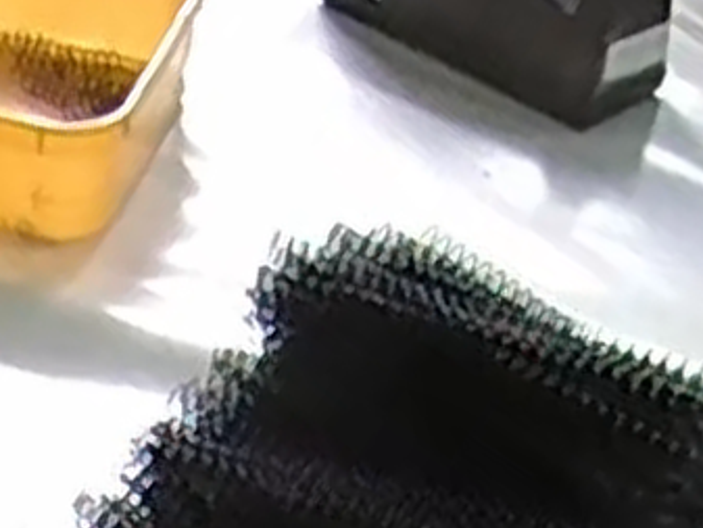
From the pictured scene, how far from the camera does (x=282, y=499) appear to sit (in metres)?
0.53

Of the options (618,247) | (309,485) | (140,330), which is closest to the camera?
(309,485)

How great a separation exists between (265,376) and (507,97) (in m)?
0.41

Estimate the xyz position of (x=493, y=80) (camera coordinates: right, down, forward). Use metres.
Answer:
(0.080, -0.105, 0.943)

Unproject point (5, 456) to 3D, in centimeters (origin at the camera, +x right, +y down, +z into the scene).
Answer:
(-13.3, 7.4, 60.7)

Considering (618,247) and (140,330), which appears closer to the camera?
(140,330)

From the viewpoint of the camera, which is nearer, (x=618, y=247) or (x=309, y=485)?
(x=309, y=485)

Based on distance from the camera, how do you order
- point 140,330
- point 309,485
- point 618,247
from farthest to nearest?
point 618,247 → point 140,330 → point 309,485

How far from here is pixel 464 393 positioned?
1.764ft

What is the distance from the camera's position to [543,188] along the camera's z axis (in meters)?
0.86

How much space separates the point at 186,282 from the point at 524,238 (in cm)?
19.9

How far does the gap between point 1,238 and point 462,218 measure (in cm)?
25.3

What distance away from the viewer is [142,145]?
76.0 centimetres

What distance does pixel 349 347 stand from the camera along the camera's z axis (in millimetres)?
549

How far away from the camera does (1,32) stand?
35.44 inches

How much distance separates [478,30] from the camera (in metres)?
0.93

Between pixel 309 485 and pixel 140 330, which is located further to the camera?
pixel 140 330

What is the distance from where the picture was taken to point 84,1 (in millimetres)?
889

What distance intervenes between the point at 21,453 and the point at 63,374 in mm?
52

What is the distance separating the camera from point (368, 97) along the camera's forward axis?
36.71 inches

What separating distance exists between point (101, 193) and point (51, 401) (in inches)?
5.11

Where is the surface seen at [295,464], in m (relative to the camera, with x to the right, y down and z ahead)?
(-0.019, 0.066, 0.530)

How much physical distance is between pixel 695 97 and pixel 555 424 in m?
0.46
